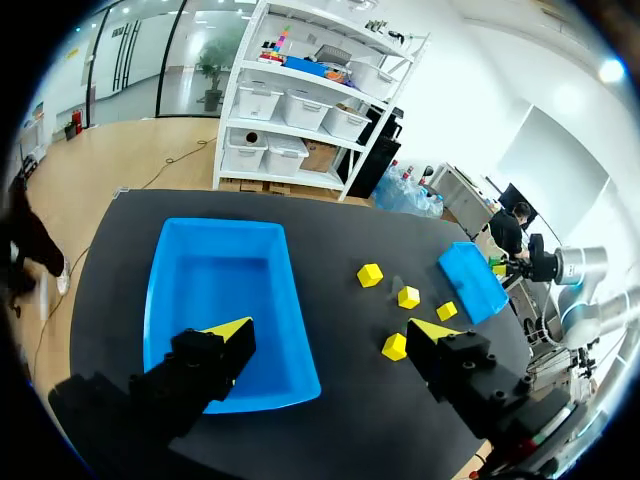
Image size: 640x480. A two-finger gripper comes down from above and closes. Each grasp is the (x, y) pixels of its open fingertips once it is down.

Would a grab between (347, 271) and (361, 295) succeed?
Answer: No

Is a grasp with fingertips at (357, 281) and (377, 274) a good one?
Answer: Yes

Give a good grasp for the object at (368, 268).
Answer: [[352, 281], [385, 282]]

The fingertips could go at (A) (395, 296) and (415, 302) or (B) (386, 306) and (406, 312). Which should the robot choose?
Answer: A

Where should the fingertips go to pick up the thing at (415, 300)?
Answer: [[391, 298], [419, 309]]

